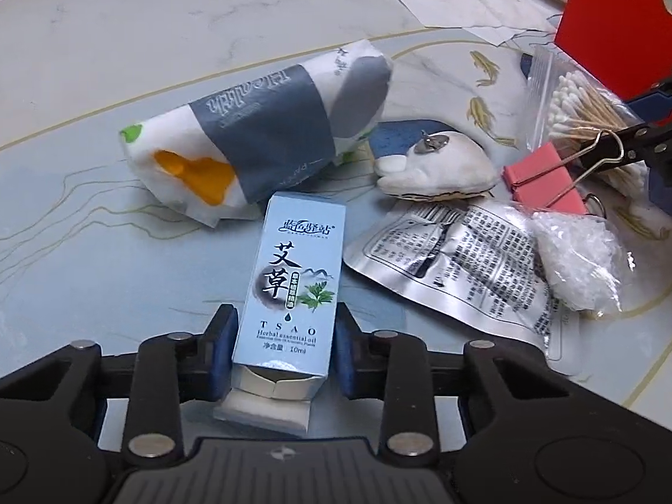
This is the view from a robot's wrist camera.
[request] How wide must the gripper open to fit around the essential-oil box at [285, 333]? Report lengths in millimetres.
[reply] Best guess: 29 millimetres.
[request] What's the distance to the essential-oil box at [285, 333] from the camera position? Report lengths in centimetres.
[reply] About 13.1 centimetres.
